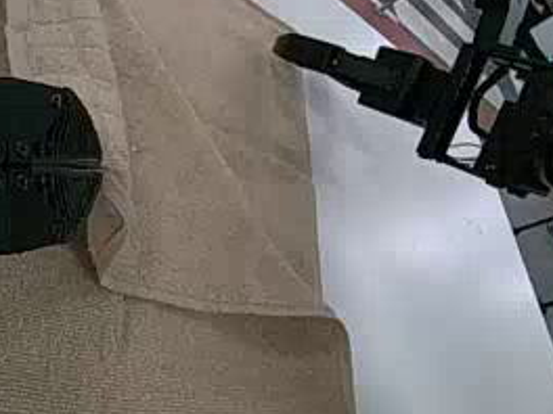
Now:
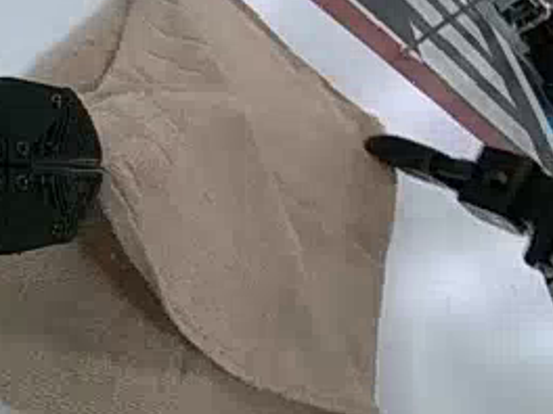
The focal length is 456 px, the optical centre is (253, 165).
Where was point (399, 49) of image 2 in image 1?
[374, 8]
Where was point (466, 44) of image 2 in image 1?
[439, 2]
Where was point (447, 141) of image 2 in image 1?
hidden
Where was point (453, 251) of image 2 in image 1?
[420, 196]
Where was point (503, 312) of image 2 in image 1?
[468, 251]
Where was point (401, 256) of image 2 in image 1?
[369, 199]
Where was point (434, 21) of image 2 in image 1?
out of view
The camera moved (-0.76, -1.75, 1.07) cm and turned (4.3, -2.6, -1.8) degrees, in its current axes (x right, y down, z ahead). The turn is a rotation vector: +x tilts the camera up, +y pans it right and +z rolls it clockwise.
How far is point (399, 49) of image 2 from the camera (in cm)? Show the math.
Match in image 1: (374, 8)
Lens distortion: small
Without the rotation = (374, 8) rotated by (-4.3, 2.6, 1.8) degrees = (398, 48)
Disparity in x = 398 − 399 = -1 px, too small to triangulate
Estimated depth ≈ 353.3 cm
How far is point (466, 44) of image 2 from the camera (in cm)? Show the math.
Match in image 1: (439, 2)
Lens distortion: small
Without the rotation = (439, 2) rotated by (-4.3, 2.6, 1.8) degrees = (463, 43)
Disparity in x = 463 − 466 = -3 px, too small to triangulate
Estimated depth ≈ 506.5 cm
